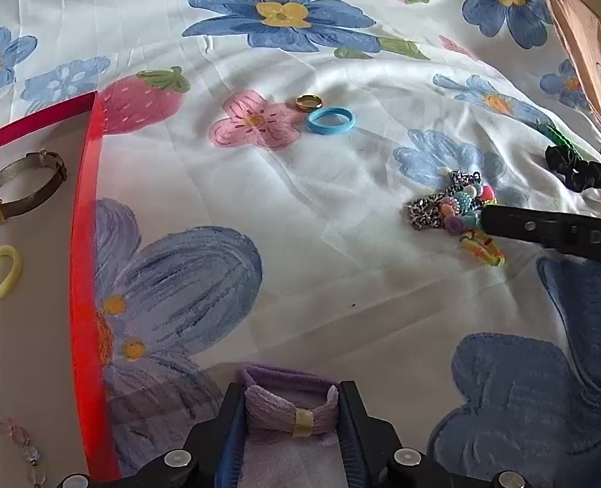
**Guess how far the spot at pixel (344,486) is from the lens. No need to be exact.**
99 mm

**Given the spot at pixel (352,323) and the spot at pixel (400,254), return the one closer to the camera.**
The spot at pixel (352,323)

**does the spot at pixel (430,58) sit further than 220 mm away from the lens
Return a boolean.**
True

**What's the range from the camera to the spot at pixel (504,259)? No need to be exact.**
181 mm

